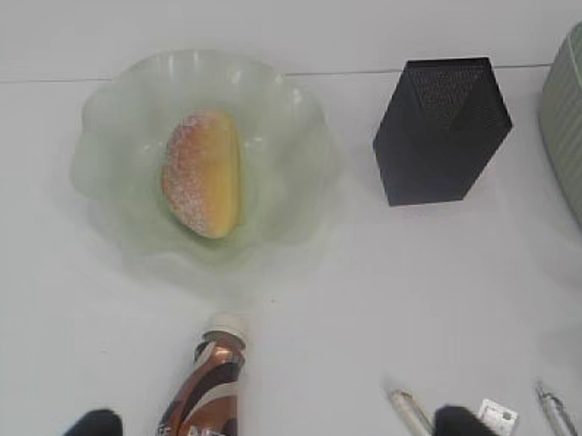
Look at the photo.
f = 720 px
1. Does the bread need to be pushed right or left to be horizontally centred in the photo?
Right
2. Is the bread narrow enough to be grasped by fingers that can open only to 13 cm? (Y/N)
Y
